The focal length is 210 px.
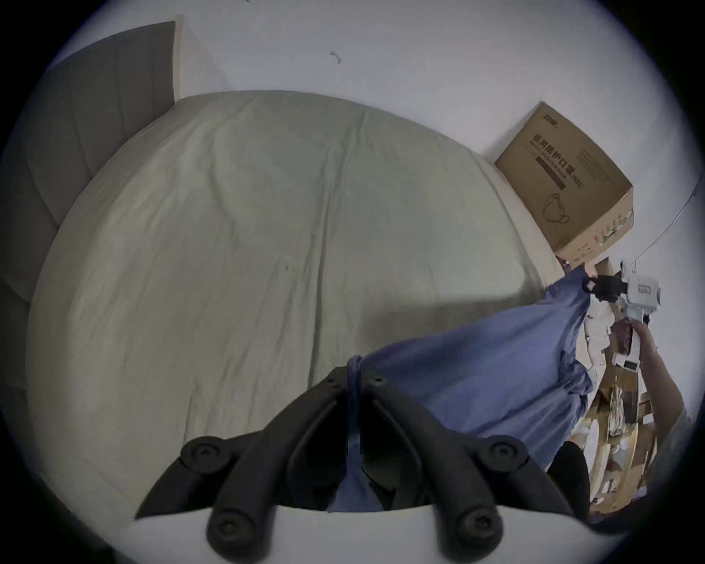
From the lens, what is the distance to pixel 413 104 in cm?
60.7

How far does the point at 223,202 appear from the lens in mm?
224

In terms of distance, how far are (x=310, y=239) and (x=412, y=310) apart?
0.477 ft

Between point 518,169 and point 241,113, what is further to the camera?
point 518,169

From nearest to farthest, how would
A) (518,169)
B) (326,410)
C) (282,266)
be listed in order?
(326,410), (282,266), (518,169)

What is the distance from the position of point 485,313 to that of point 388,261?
17.3 cm

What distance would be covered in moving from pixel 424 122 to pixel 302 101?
515 millimetres

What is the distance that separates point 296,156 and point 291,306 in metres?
0.270

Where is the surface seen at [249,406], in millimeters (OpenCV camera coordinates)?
(-88, 105, 144)

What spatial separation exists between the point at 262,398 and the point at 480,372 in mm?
232

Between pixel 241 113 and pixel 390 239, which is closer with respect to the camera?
pixel 390 239

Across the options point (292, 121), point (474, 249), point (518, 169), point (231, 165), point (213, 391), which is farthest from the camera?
point (518, 169)

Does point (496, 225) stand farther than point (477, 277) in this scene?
Yes

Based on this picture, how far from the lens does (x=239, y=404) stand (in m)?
0.142

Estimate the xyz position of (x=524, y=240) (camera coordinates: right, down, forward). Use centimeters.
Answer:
(49.6, -12.3, 46.4)

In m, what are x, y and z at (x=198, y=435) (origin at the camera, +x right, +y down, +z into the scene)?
(-0.134, 0.132, 0.114)

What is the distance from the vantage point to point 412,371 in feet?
0.605

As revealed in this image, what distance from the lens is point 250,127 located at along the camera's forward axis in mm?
329

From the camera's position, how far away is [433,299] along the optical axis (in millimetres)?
251

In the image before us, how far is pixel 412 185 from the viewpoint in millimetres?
368

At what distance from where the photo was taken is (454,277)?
282 millimetres

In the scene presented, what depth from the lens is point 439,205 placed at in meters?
0.364
